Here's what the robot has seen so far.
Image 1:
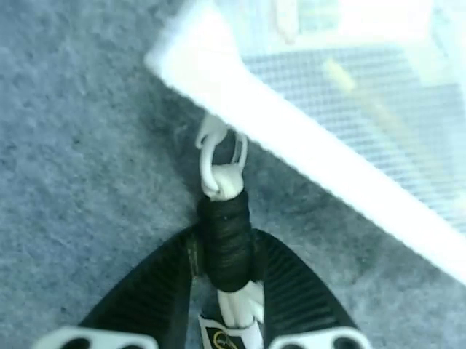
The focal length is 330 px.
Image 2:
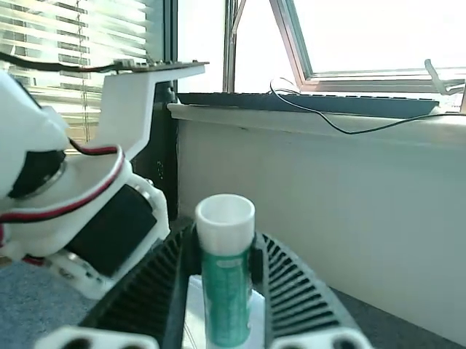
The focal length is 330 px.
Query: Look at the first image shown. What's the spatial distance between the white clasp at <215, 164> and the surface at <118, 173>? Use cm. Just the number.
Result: 3.2
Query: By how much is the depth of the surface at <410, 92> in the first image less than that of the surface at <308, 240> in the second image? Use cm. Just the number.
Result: 43.5
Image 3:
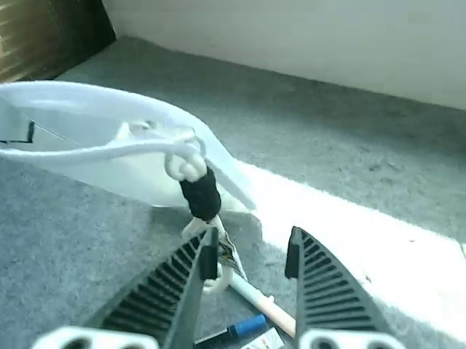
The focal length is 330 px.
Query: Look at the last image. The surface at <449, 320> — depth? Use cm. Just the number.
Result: 25.3
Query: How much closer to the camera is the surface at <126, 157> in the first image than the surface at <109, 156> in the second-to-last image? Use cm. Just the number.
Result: 2.0
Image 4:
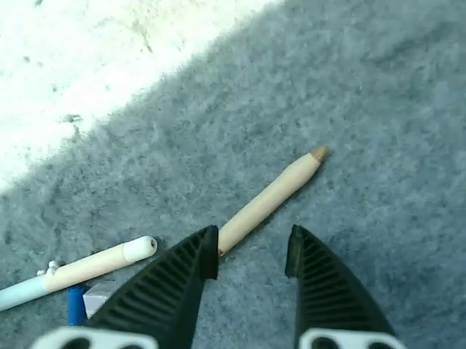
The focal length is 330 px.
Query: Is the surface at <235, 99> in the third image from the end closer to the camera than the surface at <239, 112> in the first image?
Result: no
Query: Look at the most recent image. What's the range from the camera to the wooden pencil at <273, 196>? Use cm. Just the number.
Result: 15.2
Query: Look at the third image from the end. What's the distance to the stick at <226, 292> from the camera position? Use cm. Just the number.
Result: 11.9
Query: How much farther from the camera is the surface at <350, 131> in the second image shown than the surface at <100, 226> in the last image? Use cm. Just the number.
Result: 22.0
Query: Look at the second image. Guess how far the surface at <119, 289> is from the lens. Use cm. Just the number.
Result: 9.0
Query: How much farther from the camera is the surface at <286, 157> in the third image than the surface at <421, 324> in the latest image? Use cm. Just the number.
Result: 22.8
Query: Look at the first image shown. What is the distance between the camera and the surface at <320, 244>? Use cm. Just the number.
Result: 11.9
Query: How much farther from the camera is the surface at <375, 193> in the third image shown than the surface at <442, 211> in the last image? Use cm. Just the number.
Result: 18.9
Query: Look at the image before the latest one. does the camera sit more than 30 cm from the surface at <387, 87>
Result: yes
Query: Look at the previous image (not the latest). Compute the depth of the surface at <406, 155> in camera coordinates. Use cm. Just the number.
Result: 36.7
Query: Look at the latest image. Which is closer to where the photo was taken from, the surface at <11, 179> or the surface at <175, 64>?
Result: surface at <175, 64>
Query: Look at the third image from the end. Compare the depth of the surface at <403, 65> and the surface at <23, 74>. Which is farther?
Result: surface at <403, 65>
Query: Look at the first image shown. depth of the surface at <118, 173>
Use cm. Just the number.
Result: 11.1
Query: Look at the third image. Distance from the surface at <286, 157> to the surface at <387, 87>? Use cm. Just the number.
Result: 17.6
